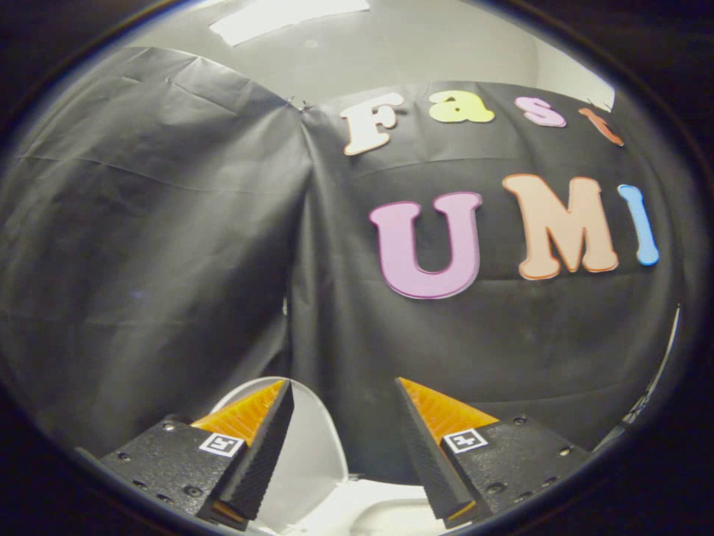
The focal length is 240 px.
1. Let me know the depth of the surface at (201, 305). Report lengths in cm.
42.6 cm.
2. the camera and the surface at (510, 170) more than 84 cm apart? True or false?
False.
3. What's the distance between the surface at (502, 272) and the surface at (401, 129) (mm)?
661 mm.
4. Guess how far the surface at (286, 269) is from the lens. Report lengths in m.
0.676 m.
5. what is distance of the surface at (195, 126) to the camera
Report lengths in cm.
53.3 cm.
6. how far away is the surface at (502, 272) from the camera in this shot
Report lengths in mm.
487 mm.
